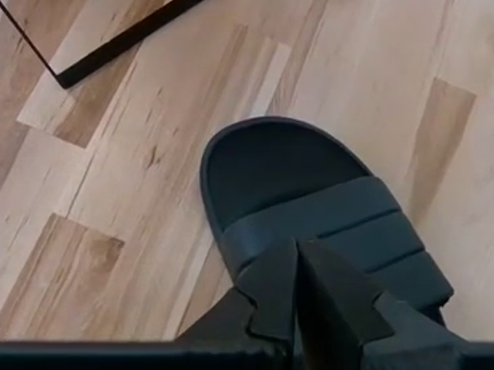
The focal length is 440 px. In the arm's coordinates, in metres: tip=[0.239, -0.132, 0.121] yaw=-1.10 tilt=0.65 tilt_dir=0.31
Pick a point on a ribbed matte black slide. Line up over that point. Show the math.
Ribbed matte black slide: pixel (299, 204)
Spot straight below the gripper: (252, 285)
Offset right in the picture ≈ 0.017 m
Offset up in the picture ≈ 0.035 m
Picture right, in the arm's axes = (cos(yaw), sin(yaw)) = (cos(-1.10), sin(-1.10)) = (0.454, -0.891)
Picture up, in the arm's axes = (-sin(yaw), cos(yaw)) = (0.891, 0.454)
Move = offset right · picture right + offset up · picture up = 0.017 · (0.454, -0.891) + 0.035 · (0.891, 0.454) = (0.039, 0.001) m
Target = tip + move = (0.239, -0.132) + (0.039, 0.001) = (0.278, -0.131) m
Length of the move = √(0.039² + 0.001²) = 0.039 m
Lined up before the move (within 0.02 m)? 0.039 ≥ 0.02, so no
